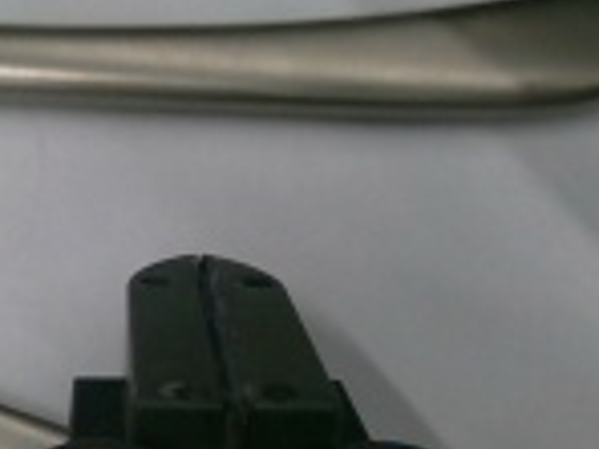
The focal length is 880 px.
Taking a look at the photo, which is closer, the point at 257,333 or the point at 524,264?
the point at 257,333

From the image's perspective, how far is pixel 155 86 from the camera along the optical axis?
0.120 metres

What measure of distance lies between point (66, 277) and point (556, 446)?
6.4 cm

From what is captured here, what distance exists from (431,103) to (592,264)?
29mm

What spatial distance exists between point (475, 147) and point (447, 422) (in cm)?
3.8

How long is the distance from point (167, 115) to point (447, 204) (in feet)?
0.129

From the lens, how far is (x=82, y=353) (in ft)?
0.358

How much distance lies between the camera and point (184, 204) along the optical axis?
11.8 centimetres

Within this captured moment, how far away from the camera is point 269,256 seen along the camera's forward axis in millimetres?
117

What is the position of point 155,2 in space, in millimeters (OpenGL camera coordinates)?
(-21, 33, -129)

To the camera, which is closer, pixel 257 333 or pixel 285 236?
pixel 257 333

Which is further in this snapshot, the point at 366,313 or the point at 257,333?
the point at 366,313

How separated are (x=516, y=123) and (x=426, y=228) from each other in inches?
0.80

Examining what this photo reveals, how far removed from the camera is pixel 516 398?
115mm

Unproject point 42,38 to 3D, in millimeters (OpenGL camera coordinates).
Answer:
(-36, 26, -120)

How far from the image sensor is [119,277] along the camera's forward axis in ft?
0.372

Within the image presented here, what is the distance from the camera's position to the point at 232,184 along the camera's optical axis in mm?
120

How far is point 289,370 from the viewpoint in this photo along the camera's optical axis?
0.077m

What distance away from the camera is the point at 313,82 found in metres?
0.123

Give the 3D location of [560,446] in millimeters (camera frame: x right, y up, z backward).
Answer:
(31, -27, -114)
